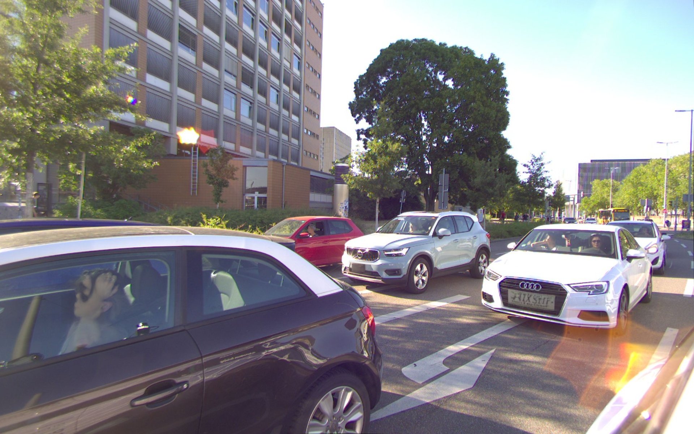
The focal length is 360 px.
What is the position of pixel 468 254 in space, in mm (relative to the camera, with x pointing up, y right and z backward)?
(-934, 2986, -8454)

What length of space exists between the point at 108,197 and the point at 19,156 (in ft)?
64.6

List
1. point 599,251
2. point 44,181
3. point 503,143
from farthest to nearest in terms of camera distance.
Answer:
point 503,143, point 44,181, point 599,251

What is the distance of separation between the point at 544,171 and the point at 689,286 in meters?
26.9

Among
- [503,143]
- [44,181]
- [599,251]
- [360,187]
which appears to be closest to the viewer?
[599,251]

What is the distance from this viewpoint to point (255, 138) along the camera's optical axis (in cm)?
4627

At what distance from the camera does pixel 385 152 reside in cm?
1516

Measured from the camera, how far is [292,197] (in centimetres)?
3021

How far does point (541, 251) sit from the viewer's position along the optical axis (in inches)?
218

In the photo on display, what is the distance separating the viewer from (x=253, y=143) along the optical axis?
45813 mm

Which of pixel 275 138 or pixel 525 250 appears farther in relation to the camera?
pixel 275 138

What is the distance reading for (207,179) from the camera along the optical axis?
21294 mm

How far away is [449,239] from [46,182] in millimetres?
27585

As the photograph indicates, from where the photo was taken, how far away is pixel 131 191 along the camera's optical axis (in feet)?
98.1

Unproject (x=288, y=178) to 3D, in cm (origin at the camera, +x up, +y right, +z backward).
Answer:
(269, -441, -2950)

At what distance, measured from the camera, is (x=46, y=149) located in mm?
7856

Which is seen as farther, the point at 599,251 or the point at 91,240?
the point at 599,251

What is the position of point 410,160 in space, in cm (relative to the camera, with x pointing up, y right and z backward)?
(481, 654, -3432)

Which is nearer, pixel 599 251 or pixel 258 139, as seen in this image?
pixel 599 251

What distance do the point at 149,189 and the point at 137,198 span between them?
1174 millimetres

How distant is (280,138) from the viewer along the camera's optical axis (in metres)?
52.4

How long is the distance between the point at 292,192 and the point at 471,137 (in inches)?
708

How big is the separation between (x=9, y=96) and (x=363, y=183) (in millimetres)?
11043
